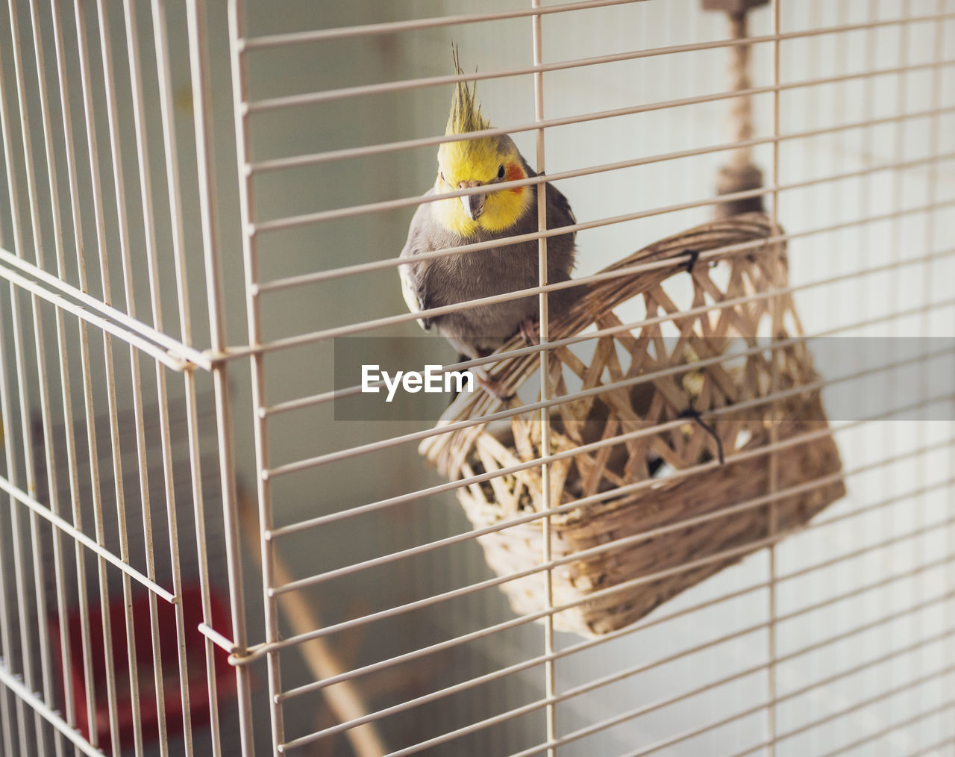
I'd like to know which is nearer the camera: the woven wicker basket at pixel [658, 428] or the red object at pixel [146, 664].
The woven wicker basket.

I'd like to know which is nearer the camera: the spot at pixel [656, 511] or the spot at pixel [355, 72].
The spot at pixel [656, 511].

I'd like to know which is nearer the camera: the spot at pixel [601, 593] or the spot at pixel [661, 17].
The spot at pixel [601, 593].

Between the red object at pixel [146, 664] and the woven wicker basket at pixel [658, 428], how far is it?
51.2 cm.

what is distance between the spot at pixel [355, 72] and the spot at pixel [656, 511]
66.5 cm.

